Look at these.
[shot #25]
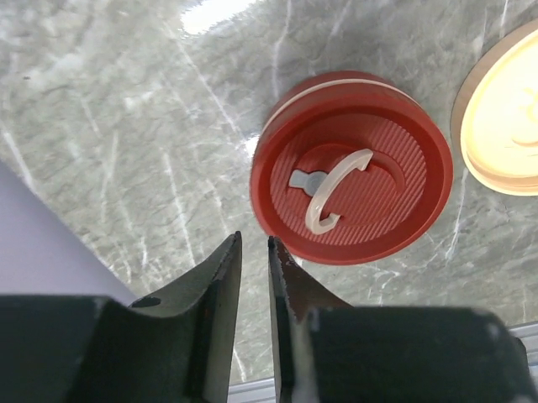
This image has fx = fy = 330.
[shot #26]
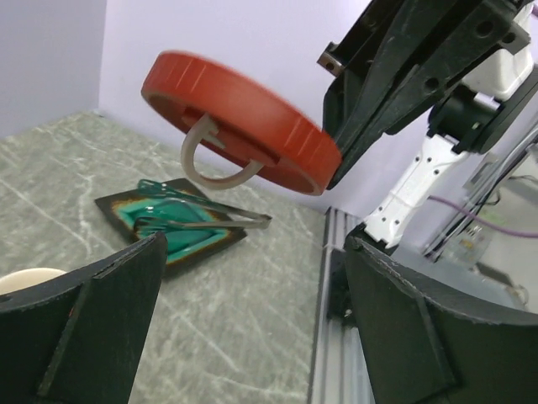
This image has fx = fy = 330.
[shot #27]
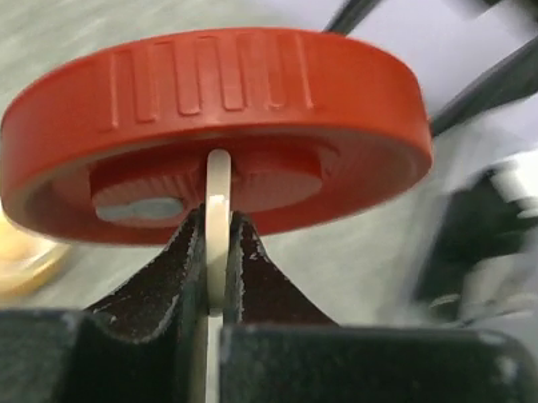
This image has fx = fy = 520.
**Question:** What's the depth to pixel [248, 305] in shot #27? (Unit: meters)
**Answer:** Close to 0.084 metres.

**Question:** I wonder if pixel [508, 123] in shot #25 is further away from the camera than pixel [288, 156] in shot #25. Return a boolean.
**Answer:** true

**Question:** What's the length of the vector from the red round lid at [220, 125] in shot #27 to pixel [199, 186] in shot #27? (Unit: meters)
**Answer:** 0.047 metres

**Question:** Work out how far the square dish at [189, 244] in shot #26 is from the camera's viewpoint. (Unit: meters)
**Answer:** Depth: 0.594 metres.

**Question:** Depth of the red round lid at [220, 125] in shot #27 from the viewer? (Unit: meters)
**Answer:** 0.095 metres, roughly.

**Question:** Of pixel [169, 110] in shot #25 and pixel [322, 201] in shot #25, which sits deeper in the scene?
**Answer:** Pixel [169, 110] in shot #25, by depth.

